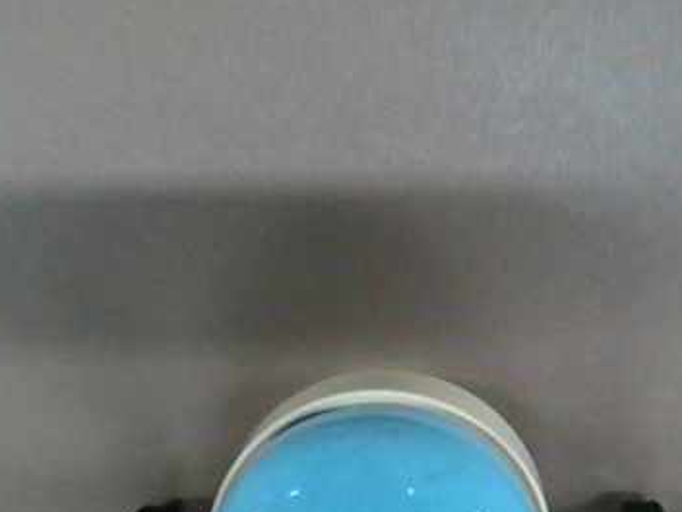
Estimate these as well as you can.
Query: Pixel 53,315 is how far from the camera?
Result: Approximately 150 mm
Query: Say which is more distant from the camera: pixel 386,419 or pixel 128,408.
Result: Pixel 128,408
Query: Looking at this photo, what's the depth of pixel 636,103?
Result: Approximately 131 mm
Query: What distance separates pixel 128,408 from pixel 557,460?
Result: Approximately 83 mm
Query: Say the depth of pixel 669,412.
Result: Approximately 137 mm
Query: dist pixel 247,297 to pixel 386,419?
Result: Approximately 37 mm
